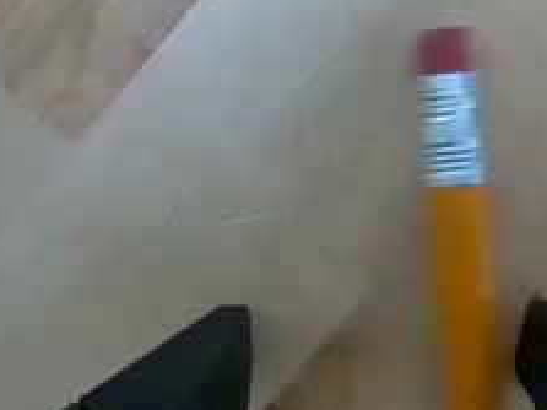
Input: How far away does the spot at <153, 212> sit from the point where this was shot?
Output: 4.3 in
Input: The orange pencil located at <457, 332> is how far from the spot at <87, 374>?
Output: 2.0 in
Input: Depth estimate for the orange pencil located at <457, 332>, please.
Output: 4.1 in
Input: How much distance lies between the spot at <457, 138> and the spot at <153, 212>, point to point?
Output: 1.6 in
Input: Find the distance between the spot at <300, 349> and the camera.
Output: 4.3 in
